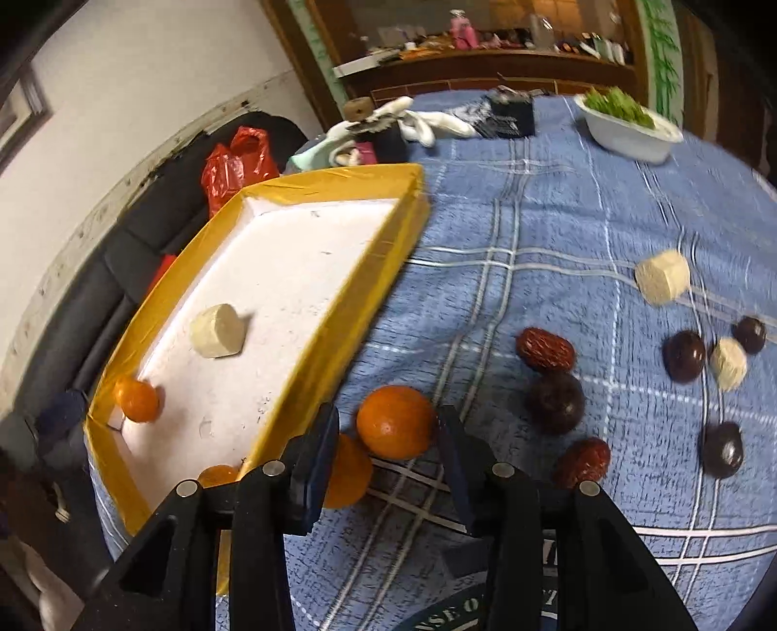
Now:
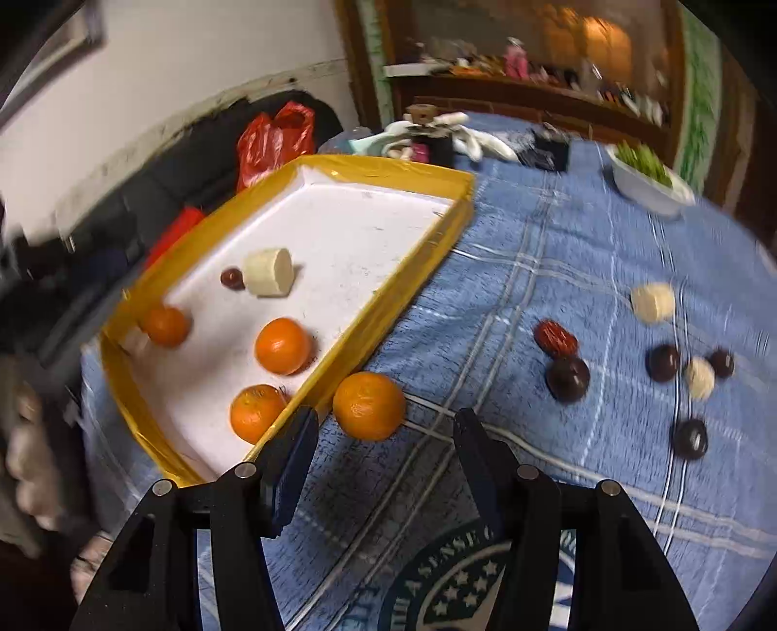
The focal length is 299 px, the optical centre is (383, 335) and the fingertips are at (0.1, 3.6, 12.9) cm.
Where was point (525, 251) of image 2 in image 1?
[496, 243]
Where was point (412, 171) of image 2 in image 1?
[353, 176]
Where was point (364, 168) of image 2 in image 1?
[305, 186]
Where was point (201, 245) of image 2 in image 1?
[162, 310]
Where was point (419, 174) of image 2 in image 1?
[361, 178]
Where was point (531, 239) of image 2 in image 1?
[502, 225]
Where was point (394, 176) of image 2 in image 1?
[336, 187]
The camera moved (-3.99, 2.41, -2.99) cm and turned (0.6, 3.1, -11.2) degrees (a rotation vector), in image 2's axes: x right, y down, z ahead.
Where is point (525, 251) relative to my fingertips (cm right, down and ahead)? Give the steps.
Same point in image 1: (496, 243)
Lens distortion: too large to triangulate
Depth by eye ≈ 21.8 cm
Right of the camera ≈ 11.6 cm
Down from the camera ≈ -6.8 cm
Offset = (right, down, depth) − fingertips = (11.6, -6.8, 21.8) − (0.1, 3.6, 12.9) = (11.5, -10.4, 8.9) cm
Between the fingers? no
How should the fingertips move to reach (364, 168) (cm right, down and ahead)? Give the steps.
Same point in image 1: (305, 186)
Lens distortion: too large to triangulate
Depth by eye ≈ 28.8 cm
Right of the camera ≈ -2.0 cm
Down from the camera ≈ -18.1 cm
Offset = (right, down, depth) − fingertips = (-2.0, -18.1, 28.8) − (0.1, 3.6, 12.9) = (-2.1, -21.7, 15.9) cm
Between the fingers? no
